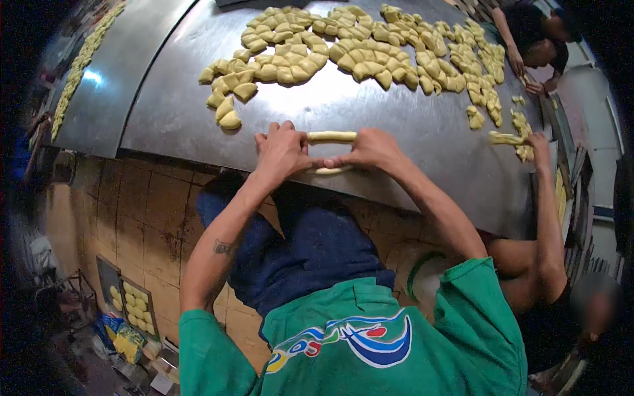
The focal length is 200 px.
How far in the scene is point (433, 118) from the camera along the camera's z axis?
0.405m

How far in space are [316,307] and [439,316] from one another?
0.807 ft

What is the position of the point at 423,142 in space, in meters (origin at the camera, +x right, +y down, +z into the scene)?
(0.231, -0.143, 0.402)

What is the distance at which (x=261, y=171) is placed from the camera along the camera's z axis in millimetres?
296

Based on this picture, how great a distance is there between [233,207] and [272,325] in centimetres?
28.8

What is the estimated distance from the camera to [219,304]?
4.009 ft

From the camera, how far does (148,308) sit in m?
1.069

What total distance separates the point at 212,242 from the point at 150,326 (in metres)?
1.890

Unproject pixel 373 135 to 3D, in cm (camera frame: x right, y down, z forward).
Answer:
(9.3, -12.4, 33.6)

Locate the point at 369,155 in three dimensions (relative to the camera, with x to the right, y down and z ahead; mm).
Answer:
(81, -83, 323)

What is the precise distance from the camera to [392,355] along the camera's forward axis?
0.639 feet

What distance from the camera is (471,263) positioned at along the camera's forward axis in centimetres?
23.1

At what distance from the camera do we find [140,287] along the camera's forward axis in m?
1.038

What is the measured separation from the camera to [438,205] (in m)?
0.290

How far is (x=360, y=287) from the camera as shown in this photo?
38.8 cm
